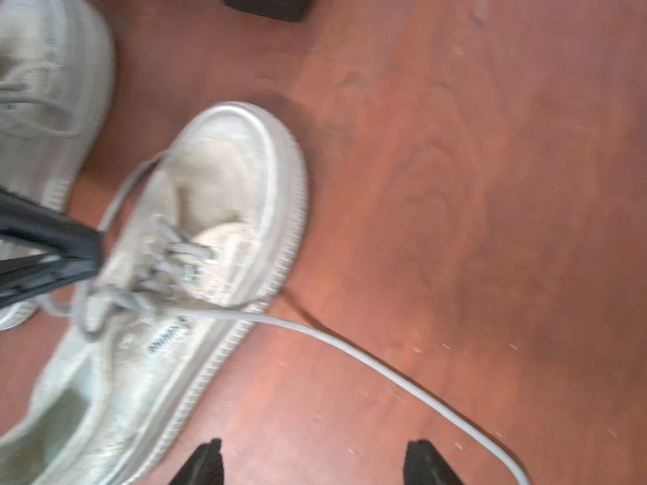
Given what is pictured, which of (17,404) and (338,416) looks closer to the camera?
(338,416)

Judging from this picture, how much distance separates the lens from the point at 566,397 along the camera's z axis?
199 mm

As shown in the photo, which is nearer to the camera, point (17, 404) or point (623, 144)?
point (623, 144)

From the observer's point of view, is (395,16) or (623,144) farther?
(395,16)

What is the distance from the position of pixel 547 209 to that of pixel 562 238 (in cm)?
1.8

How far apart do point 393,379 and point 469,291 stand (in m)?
0.068

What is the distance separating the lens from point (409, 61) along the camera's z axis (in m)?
0.250

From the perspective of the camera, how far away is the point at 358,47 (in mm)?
258

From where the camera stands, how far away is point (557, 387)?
0.657 feet

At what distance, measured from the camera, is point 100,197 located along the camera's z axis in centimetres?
27.2

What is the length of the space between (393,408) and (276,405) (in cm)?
7.4

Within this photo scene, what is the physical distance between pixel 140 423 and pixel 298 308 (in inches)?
4.29

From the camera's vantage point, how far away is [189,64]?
27.9 centimetres

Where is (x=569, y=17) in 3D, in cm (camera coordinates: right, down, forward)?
(15.7, -13.4, 23.8)

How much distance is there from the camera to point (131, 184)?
0.879 feet

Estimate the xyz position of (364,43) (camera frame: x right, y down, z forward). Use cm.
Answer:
(2.8, -13.0, 25.8)

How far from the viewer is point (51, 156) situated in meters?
0.254

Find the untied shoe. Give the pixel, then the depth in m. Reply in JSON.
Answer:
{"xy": [178, 303], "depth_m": 0.192}

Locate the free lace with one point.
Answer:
[373,367]
